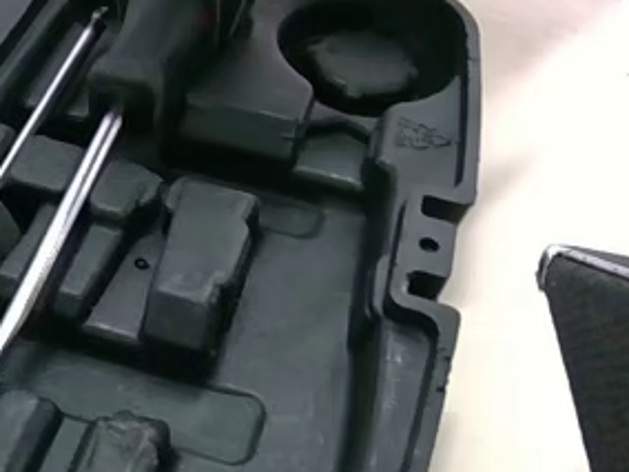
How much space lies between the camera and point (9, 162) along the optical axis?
8.71 inches

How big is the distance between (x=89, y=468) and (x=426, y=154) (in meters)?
0.124

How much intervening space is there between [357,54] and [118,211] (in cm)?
10.9

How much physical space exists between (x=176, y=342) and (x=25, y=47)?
0.105 m

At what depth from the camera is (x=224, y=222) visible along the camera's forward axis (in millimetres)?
225

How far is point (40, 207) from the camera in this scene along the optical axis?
0.717 feet

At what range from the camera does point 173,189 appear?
0.767ft

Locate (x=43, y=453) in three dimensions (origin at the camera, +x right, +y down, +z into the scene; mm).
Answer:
(-60, 48, 184)

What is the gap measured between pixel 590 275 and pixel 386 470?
0.322 ft

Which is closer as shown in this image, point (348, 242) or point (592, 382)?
point (592, 382)

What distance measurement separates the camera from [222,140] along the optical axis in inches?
9.77

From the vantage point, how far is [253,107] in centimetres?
24.7

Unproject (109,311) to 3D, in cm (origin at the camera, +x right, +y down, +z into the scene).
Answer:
(-5.0, 1.8, 21.1)

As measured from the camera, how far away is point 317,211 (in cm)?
25.4

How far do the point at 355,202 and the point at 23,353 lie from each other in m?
0.102

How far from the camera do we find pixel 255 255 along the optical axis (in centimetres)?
23.8

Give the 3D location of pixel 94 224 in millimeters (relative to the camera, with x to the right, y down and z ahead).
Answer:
(-56, -3, 220)

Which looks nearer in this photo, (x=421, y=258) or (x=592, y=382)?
(x=592, y=382)

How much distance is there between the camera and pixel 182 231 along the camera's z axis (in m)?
0.221

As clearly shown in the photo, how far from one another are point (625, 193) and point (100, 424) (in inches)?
8.07
